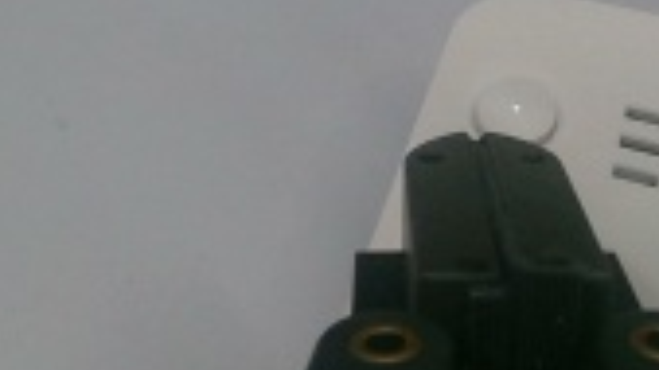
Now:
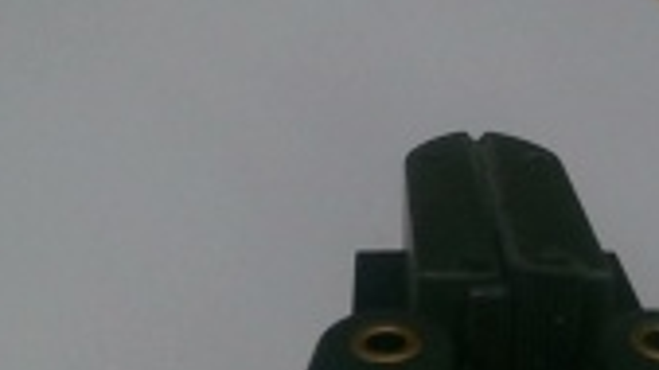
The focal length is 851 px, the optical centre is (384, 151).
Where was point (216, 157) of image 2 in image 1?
out of view
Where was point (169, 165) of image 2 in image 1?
out of view
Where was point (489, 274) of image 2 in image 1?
on the gripper
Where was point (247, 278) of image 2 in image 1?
[204, 4]
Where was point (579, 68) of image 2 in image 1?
out of view
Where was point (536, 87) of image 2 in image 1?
out of view
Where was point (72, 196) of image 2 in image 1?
out of view
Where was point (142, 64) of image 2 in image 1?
out of view
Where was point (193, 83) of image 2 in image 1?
out of view
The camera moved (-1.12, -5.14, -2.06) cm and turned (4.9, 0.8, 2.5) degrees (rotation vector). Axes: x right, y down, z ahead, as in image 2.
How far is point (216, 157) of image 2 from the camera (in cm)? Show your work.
Match in image 1: out of view, so can't triangulate
Depth ≈ 25.9 cm
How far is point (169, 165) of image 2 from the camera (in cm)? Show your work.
Match in image 1: out of view, so can't triangulate
Depth ≈ 25.8 cm
